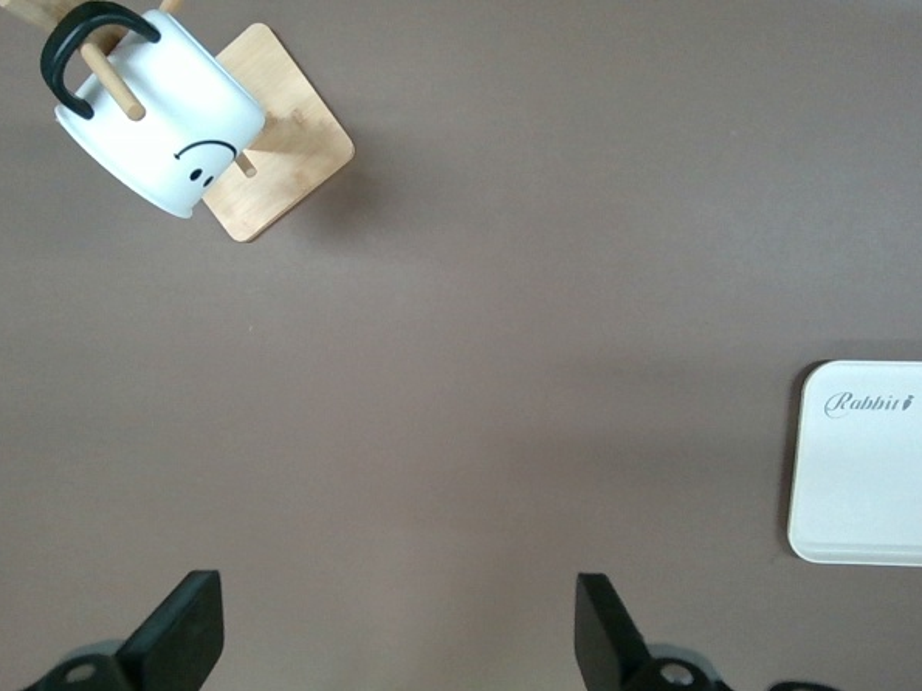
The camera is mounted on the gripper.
<question>Measured only along the gripper's pointing direction, how far away from the fingertips is the black loop handle near [62, 50]?
A) 27 centimeters B) 45 centimeters C) 74 centimeters D) 16 centimeters</question>
<answer>D)</answer>
<question>Measured only along the gripper's pointing direction, how far away from the fingertips is the cup near [203, 120]?
A) 21 centimeters B) 5 centimeters C) 10 centimeters</question>
<answer>A)</answer>
<question>how much do i slide the jaws over and up or down so they're lined up on the black loop handle near [62, 50]
A) left 18 centimeters, up 22 centimeters B) left 18 centimeters, down 22 centimeters C) right 18 centimeters, down 22 centimeters D) right 18 centimeters, up 22 centimeters</question>
<answer>A)</answer>
